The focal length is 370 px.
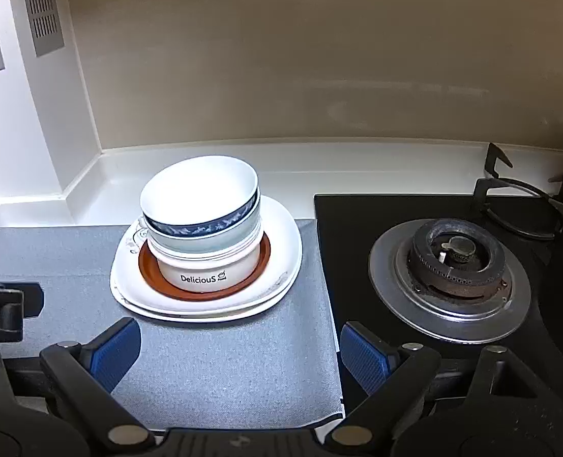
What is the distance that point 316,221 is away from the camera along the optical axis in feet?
1.60

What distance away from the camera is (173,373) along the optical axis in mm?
312

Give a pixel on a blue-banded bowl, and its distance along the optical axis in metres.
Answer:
(202,201), 0.356 metres

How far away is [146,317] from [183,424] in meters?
0.13

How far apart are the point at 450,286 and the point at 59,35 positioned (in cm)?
61.7

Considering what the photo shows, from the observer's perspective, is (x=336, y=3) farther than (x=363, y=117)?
No

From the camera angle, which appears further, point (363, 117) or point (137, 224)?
point (363, 117)

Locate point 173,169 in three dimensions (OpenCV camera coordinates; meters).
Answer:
(-0.117, -0.065, 0.397)

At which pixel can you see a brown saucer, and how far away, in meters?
(204, 293), 0.371 meters

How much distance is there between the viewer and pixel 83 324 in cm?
35.4

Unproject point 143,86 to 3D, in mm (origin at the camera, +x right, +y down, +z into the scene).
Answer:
(-215, -228, 544)

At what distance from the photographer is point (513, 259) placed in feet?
1.34

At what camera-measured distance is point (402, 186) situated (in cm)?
57.2

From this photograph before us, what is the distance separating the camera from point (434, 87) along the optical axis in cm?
54.2

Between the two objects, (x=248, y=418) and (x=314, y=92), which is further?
(x=314, y=92)

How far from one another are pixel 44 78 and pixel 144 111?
180 millimetres

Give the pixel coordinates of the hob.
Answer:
[438, 343]

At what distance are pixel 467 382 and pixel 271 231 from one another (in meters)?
0.36

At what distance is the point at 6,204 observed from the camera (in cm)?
48.7

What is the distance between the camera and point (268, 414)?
0.28 meters
